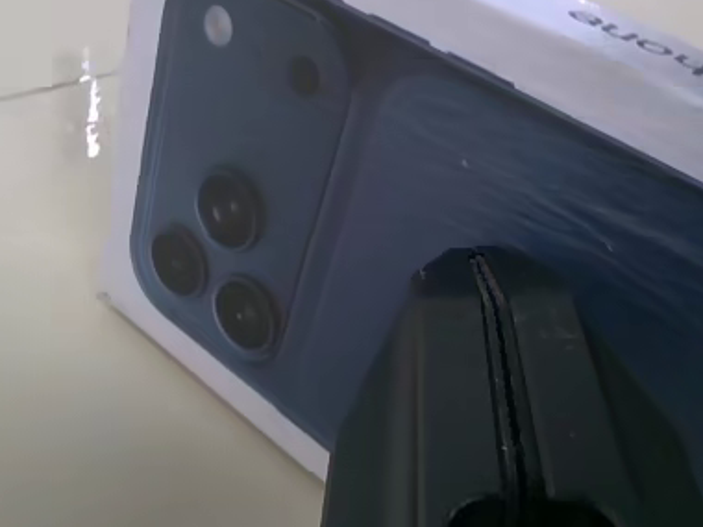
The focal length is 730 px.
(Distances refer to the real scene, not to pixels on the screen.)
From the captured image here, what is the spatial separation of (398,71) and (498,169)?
0.069 feet

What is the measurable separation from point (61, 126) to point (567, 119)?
0.18 metres

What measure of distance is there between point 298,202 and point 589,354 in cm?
6.5

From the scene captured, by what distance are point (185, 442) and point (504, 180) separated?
88 millimetres

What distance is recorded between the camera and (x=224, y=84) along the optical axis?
126 mm

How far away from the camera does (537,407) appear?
64mm

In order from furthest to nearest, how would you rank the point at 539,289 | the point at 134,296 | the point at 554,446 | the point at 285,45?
the point at 134,296
the point at 285,45
the point at 539,289
the point at 554,446

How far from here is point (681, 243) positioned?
91mm

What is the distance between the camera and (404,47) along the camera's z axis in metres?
0.10

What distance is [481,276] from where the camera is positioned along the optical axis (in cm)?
8.8

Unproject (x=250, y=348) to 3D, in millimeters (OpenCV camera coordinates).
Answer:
(-19, 17, 147)

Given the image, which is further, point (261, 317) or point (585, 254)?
point (261, 317)

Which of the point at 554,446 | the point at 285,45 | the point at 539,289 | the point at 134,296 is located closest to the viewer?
the point at 554,446

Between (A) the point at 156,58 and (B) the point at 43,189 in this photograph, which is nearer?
(A) the point at 156,58

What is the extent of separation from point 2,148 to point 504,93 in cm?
17.0

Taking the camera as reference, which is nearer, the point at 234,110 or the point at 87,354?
the point at 234,110

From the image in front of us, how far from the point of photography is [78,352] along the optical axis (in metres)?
0.17

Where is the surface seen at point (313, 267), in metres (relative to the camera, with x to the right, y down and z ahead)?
(-0.006, 0.001, 0.128)

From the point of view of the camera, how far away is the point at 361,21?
10.8cm

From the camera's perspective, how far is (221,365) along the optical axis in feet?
0.51

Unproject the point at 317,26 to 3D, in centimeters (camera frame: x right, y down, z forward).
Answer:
(-0.5, -3.7, 11.2)

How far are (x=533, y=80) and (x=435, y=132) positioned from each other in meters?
0.02

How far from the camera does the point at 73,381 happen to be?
0.16 meters
